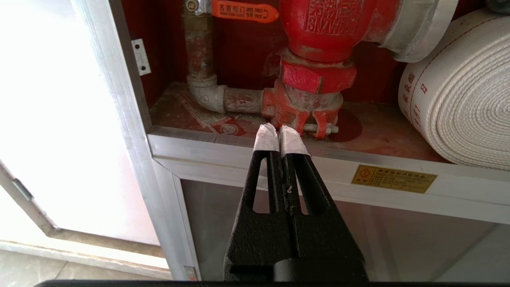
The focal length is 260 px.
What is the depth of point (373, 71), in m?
0.40
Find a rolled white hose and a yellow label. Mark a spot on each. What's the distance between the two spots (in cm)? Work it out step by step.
Rolled white hose: at (462, 95), depth: about 28.3 cm
Yellow label: at (393, 178), depth: about 31.9 cm
Offset in the image plane: about 11.1 cm
Depth offset = 31.9 - 28.3 = 3.6 cm
Distance = sqrt(offset in the image plane^2 + depth offset^2) = sqrt(11.1^2 + 3.6^2) = 11.7 cm
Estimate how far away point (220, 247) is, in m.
0.51
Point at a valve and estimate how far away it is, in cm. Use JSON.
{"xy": [323, 32], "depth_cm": 26.1}
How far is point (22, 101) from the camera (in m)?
0.62
